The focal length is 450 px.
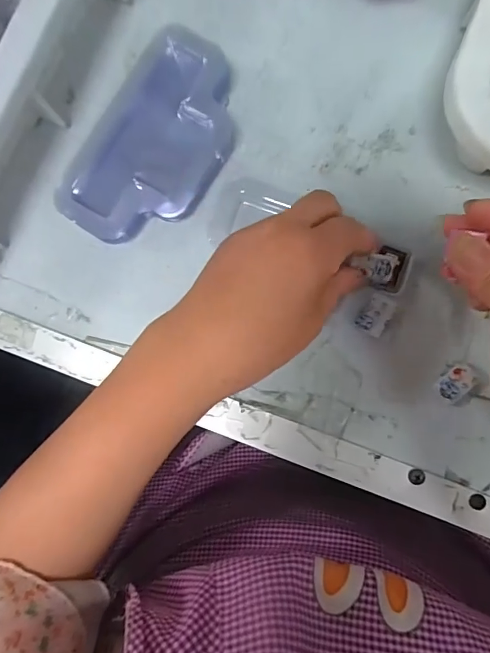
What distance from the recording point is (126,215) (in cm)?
28.5

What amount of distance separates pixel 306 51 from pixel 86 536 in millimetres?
336

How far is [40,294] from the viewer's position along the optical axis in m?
0.31

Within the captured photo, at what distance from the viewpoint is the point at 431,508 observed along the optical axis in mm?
279

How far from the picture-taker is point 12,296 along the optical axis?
1.017ft

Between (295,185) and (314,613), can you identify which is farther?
(295,185)

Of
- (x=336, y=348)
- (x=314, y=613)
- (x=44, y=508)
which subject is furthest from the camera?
(x=336, y=348)

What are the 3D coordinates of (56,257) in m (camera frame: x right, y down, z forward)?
(-0.130, -0.047, 0.308)

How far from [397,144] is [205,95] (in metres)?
0.13

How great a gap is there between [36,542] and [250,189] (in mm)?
245

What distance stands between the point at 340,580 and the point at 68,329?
22.4 centimetres

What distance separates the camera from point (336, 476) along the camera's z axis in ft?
0.93

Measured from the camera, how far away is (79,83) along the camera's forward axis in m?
0.32

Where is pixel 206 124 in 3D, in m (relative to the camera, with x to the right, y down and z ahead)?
(-0.024, -0.125, 0.277)

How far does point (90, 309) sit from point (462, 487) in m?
0.27

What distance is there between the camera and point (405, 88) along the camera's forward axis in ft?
0.98

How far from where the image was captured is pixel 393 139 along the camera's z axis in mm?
299

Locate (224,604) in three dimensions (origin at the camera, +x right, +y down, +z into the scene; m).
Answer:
(-0.009, 0.127, 0.204)

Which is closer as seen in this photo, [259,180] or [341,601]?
[341,601]

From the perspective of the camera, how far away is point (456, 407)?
0.29 m

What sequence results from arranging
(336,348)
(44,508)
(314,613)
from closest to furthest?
(314,613), (44,508), (336,348)

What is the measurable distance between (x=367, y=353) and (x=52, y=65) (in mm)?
296
